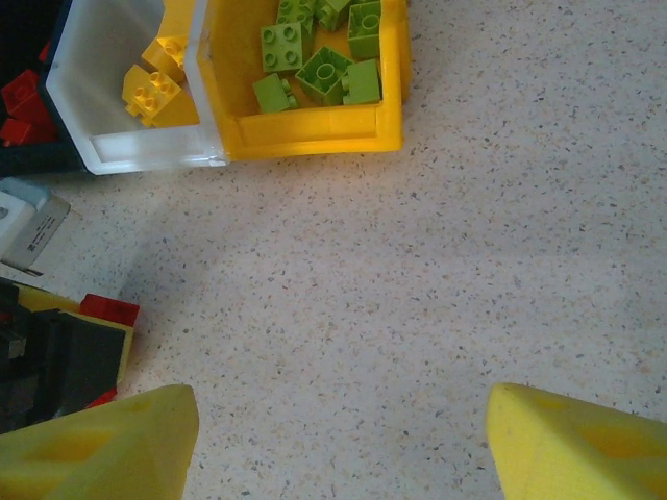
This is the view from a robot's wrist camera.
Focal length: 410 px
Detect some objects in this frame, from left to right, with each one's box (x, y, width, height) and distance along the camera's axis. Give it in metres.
1. red toy brick: [0, 119, 56, 28], 0.350 m
2. red toy brick: [1, 70, 54, 61], 0.347 m
3. white plastic bin: [46, 0, 181, 175], 0.310 m
4. yellow toy brick: [122, 65, 77, 62], 0.299 m
5. yellow toy brick: [142, 40, 44, 44], 0.323 m
6. yellow toy brick: [155, 0, 40, 70], 0.278 m
7. yellow plastic bin: [195, 0, 216, 160], 0.262 m
8. green toy brick: [253, 74, 46, 40], 0.276 m
9. green toy brick: [261, 22, 52, 52], 0.293 m
10. green toy brick: [296, 46, 58, 60], 0.281 m
11. green toy brick: [342, 59, 39, 46], 0.261 m
12. green toy brick: [348, 1, 33, 58], 0.289 m

